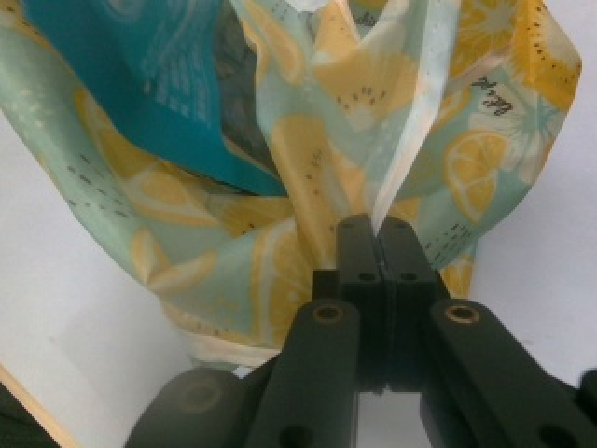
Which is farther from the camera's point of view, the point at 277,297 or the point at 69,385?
the point at 69,385

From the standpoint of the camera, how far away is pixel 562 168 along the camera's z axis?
0.717 ft

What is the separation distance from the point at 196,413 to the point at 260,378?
0.038 feet

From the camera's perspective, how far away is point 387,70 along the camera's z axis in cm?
12.4

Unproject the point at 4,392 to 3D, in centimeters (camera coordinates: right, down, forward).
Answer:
(-28.7, 16.6, 42.4)

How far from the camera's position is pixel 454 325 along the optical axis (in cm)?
6.5

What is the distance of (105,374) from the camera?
27.8cm

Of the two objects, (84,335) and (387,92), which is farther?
(84,335)

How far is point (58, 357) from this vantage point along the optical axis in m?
0.292

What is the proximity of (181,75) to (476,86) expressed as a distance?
0.106m

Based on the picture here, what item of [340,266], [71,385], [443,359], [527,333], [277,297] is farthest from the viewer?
[71,385]

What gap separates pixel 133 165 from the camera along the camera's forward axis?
0.443 ft

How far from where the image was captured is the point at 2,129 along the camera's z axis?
13.86 inches

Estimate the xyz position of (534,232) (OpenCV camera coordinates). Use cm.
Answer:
(13.3, 0.5, 21.7)

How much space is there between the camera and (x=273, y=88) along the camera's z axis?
12.7 cm

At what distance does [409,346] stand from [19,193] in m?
0.351

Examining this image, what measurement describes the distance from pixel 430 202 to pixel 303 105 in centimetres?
5.6
